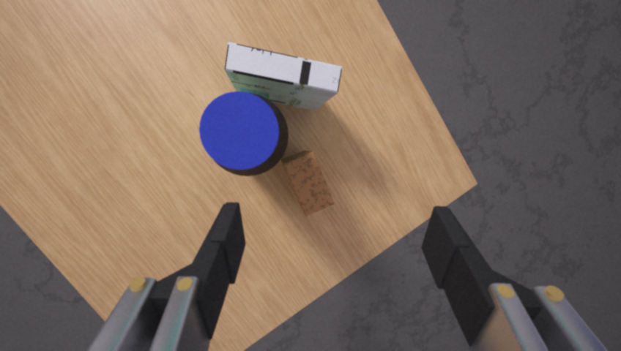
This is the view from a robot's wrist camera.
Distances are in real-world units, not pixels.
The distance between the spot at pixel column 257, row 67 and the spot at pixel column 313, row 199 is 91 millimeters.
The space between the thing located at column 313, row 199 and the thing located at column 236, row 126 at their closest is 6 millimeters.
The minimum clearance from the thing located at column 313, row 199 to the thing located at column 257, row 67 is 35 millimeters.
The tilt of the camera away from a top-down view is 10°.
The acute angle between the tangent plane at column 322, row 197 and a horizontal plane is 0°.
